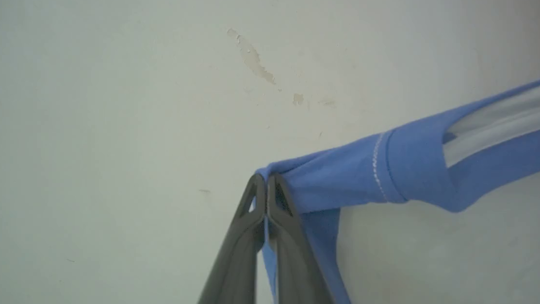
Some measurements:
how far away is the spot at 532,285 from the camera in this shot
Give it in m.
Depth: 0.465 m.
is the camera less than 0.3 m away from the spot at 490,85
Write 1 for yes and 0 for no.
0
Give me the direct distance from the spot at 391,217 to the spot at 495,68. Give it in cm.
Best guess: 30.3 cm.
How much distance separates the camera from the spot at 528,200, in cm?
I'd estimate 41.1 cm.
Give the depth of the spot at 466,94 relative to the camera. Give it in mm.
369 mm.
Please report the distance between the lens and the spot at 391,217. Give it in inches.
Estimated at 13.1 in.
